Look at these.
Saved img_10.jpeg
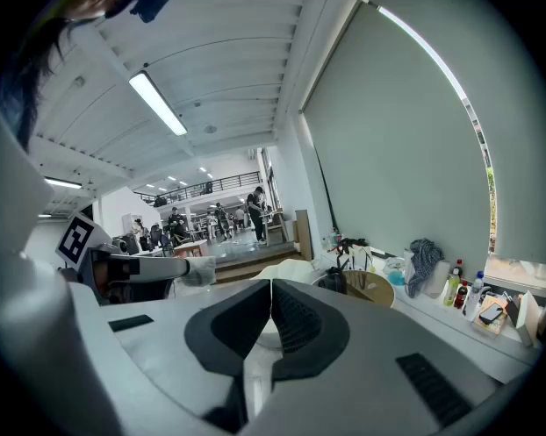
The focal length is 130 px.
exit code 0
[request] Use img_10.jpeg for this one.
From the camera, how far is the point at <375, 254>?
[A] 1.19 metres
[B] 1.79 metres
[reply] [A] 1.19 metres
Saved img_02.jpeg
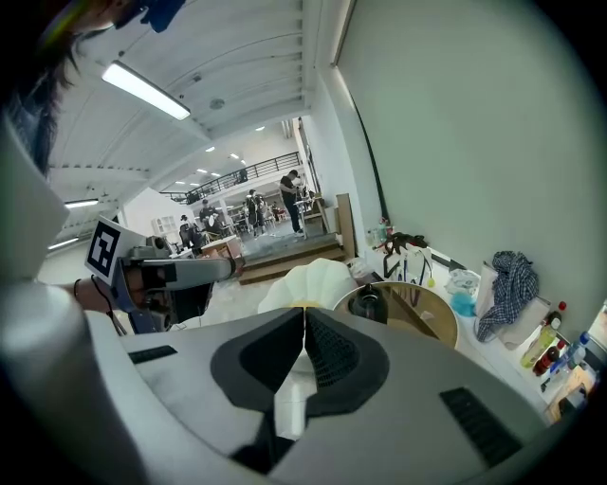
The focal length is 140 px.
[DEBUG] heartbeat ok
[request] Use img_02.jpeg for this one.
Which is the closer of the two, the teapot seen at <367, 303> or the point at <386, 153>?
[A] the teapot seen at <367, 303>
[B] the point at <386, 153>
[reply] [A] the teapot seen at <367, 303>
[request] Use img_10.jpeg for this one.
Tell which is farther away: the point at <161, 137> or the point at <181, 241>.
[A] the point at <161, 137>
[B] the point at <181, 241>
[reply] [B] the point at <181, 241>
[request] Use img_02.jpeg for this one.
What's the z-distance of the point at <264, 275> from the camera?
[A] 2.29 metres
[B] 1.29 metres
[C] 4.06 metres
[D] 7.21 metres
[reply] [A] 2.29 metres
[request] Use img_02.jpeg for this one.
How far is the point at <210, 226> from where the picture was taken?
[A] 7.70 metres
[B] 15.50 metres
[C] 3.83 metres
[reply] [C] 3.83 metres
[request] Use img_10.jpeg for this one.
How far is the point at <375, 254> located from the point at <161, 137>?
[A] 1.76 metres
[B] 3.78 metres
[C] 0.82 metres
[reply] [B] 3.78 metres
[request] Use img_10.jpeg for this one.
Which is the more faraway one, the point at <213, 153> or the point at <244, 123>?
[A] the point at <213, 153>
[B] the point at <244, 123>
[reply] [A] the point at <213, 153>
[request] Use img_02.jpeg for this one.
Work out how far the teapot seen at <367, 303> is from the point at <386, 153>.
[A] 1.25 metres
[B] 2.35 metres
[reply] [A] 1.25 metres
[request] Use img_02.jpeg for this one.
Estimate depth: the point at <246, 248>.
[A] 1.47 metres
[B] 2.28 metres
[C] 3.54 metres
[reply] [C] 3.54 metres
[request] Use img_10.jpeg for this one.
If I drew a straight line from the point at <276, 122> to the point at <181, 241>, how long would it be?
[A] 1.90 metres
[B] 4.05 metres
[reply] [B] 4.05 metres
